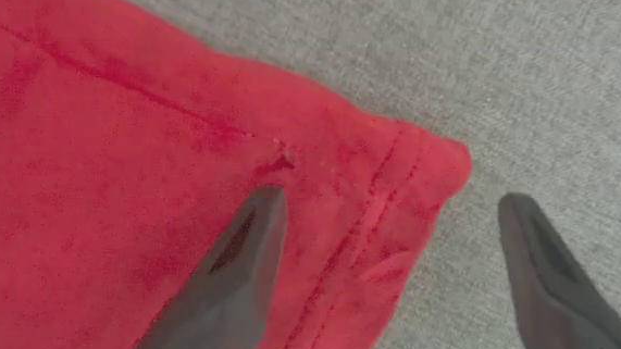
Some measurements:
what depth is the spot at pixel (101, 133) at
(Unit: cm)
About 11.3 centimeters
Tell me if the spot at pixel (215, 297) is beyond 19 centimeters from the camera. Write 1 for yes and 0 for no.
0
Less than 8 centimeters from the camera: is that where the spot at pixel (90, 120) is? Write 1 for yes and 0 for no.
0
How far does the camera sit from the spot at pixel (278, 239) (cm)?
About 10.1 centimeters
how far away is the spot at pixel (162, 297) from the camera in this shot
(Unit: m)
About 0.118 meters
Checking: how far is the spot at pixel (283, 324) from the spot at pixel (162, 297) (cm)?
About 2.6 centimeters
